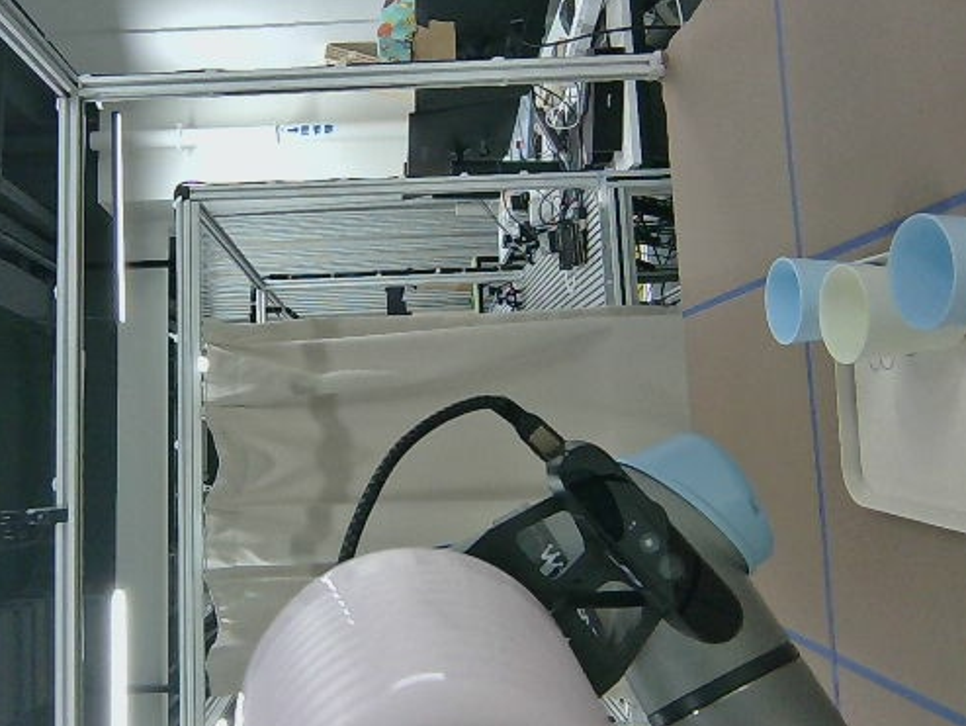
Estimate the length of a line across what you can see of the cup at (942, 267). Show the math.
Actual size ≈ 6.8 cm
Edges: (942, 216), (942, 325)
Apparent size = 325 − 216 = 109 px
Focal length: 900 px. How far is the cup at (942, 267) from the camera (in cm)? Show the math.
Depth = focal length × actual size / apparent size = 900 × 6.8 / 109 = 56.1 cm
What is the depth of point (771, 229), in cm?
102.0
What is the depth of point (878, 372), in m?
0.799
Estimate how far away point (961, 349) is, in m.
0.680
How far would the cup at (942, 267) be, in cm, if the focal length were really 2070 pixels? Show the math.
Depth = focal length × actual size / apparent size = 2070 × 6.8 / 109 = 129.1 cm
